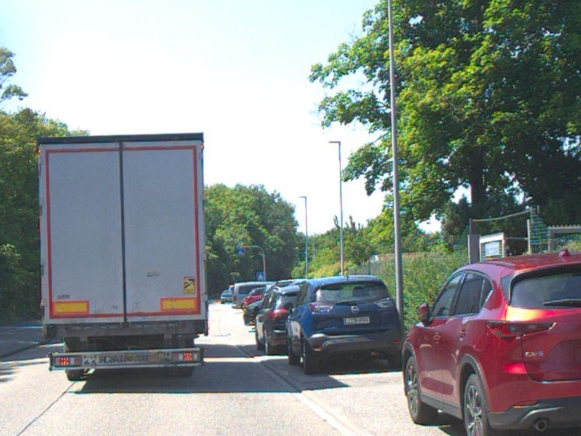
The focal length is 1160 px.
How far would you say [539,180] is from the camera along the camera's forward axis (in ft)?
112

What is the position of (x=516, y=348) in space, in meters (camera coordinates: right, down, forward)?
(1.81, 1.00, 9.53)

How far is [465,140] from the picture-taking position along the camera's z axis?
3229 cm

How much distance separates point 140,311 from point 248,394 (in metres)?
2.10

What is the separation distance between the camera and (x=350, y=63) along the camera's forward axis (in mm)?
36505

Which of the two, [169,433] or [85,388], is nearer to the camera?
[169,433]

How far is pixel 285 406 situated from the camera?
1488 centimetres

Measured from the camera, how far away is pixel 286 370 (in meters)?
20.6

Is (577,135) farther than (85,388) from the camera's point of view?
Yes

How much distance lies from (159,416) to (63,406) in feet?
6.33

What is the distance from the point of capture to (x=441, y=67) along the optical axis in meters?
34.2

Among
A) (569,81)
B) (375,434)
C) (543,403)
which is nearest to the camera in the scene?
(543,403)

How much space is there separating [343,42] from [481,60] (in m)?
6.77

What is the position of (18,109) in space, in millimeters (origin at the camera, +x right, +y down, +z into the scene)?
(-16299, -6238, 68982)

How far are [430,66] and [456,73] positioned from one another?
1648 millimetres

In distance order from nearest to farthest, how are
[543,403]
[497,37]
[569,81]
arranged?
[543,403] → [569,81] → [497,37]

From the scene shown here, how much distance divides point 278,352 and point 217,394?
31.2 ft

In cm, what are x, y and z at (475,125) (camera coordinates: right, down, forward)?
(516, -247, 3352)

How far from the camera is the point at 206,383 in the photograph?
18426 mm

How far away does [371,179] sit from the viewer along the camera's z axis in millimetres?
38498

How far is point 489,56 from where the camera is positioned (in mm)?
31352

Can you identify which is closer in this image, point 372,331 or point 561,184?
point 372,331

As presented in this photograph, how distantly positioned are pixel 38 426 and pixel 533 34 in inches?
913
